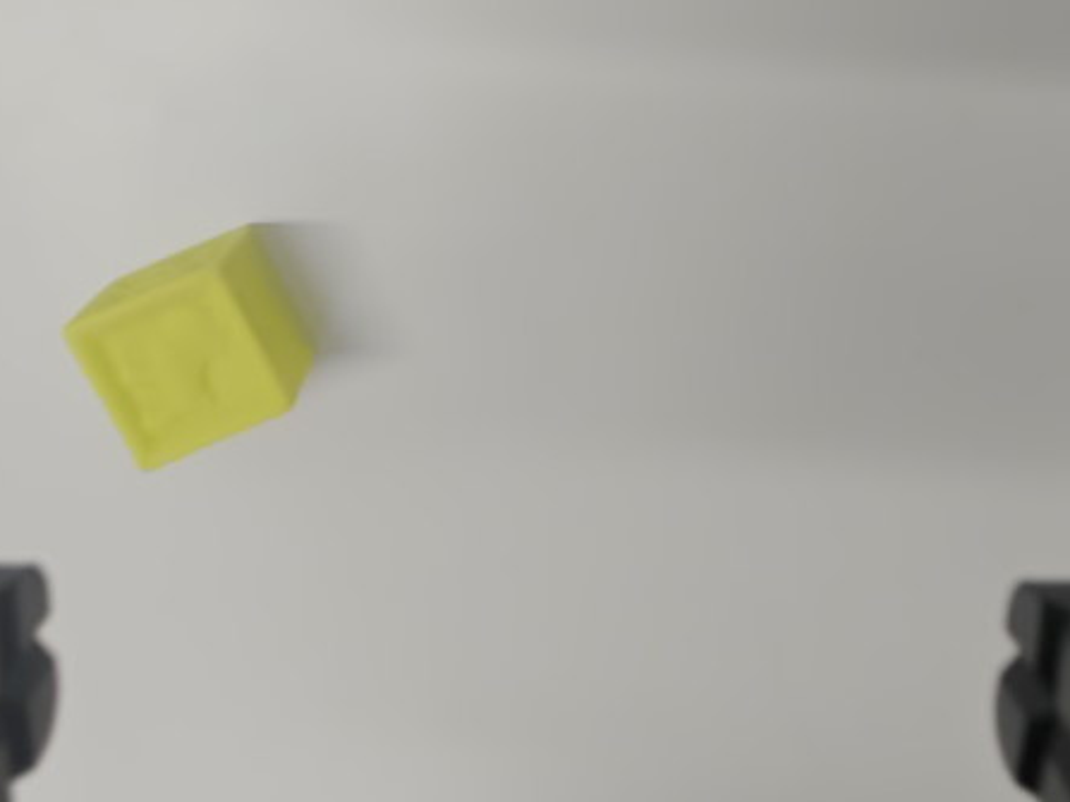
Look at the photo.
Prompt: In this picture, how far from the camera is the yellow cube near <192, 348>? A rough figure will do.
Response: Estimated at 0.38 m.

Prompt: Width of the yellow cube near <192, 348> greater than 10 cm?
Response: no

